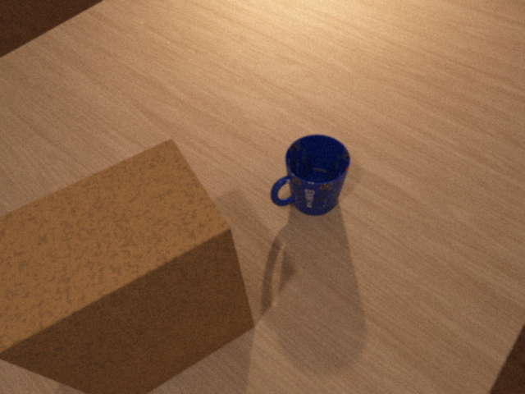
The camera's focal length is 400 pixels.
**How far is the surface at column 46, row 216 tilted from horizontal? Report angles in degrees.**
0

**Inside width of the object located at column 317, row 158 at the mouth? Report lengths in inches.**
3

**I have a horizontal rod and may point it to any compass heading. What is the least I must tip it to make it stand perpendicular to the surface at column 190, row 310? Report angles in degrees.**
0

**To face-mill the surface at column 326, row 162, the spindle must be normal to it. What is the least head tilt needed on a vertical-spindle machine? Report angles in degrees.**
84

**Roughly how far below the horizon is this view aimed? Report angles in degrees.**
55

